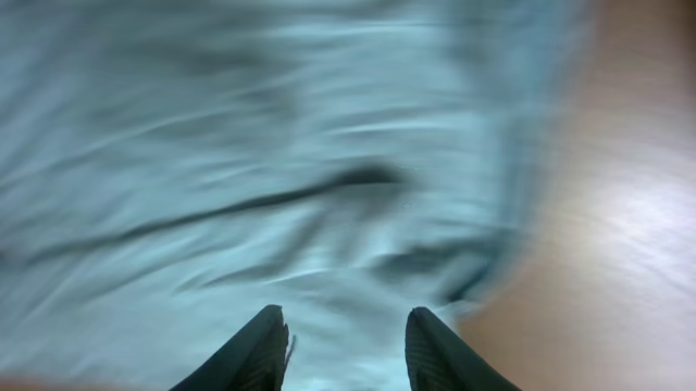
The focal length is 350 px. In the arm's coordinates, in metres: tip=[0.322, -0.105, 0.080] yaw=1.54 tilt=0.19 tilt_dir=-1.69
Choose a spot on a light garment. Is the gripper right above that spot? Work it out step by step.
Light garment: pixel (272, 151)
Spot straight below the gripper: (379, 194)
Error right in the image: about -0.055 m
Error up in the image: about 0.019 m
Image right, in the arm's axes = (cos(yaw), sin(yaw)) = (cos(1.54), sin(1.54)) = (0.031, 1.000)
Image up, in the arm's axes = (-sin(yaw), cos(yaw)) = (-1.000, 0.031)
Move = error right * image right + error up * image up = -0.055 * (0.031, 1.000) + 0.019 * (-1.000, 0.031) = (-0.021, -0.054) m
Target = tip + move = (0.322, -0.105) + (-0.021, -0.054) = (0.301, -0.159) m
Distance to move = sqrt((-0.021)^2 + (-0.054)^2) = 0.058 m
Lined up (within 0.02 m)? 0.058 >= 0.02, so no
